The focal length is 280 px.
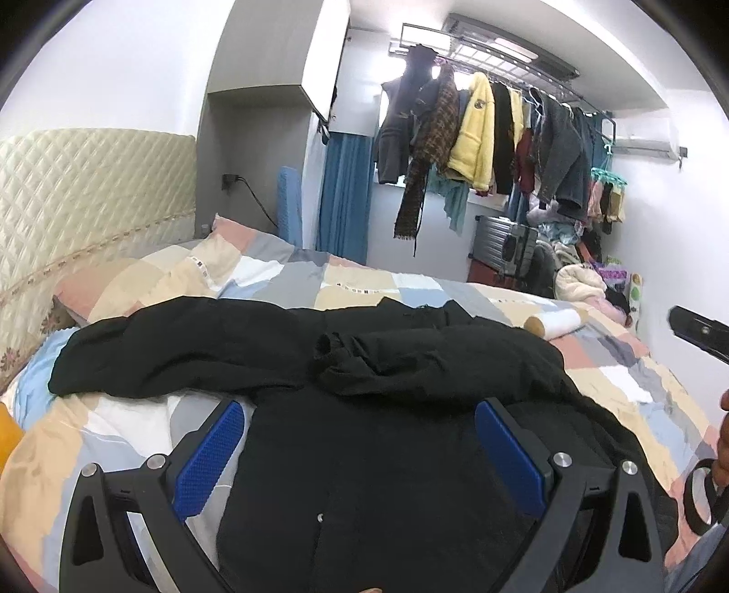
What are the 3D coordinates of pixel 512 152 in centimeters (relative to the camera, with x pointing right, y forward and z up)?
(77.1, 108.6, 84.3)

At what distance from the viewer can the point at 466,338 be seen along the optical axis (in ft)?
1.237

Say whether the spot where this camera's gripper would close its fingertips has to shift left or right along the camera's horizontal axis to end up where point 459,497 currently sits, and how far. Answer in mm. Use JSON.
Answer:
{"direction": "right", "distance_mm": 96}

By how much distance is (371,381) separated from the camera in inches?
13.10

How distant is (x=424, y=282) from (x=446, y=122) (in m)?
0.819

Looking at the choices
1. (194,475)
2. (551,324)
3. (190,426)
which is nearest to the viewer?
(194,475)

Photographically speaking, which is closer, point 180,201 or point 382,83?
point 180,201

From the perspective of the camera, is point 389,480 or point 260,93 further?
point 260,93

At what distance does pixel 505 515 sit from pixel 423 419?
0.162 meters

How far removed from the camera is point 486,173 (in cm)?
115.2

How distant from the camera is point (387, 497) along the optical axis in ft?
0.741

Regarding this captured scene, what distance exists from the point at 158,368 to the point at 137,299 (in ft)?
0.848

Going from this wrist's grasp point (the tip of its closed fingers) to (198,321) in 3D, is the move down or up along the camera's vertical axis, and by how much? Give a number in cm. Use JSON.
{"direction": "up", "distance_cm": 3.0}

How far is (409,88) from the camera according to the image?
1.134 m

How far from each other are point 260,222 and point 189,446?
155.4 cm

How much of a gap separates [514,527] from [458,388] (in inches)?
7.26

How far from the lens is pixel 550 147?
120.1 centimetres

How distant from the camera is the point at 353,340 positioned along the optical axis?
0.401 m

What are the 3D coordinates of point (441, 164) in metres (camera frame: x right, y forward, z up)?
(0.376, 1.125, 0.714)

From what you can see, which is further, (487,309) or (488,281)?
(488,281)

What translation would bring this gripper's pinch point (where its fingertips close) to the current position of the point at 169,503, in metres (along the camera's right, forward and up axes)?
(-0.050, -0.082, -0.013)

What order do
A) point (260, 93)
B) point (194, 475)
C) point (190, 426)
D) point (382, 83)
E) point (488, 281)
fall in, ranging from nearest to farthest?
point (194, 475) < point (190, 426) < point (260, 93) < point (382, 83) < point (488, 281)

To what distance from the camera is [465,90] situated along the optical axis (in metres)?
1.070

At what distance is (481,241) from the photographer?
2.186m

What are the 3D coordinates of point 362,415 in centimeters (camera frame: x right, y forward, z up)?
(0.3, 33.2, -11.9)

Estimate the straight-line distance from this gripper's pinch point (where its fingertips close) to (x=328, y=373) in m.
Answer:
0.232

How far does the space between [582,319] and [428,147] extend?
0.968m
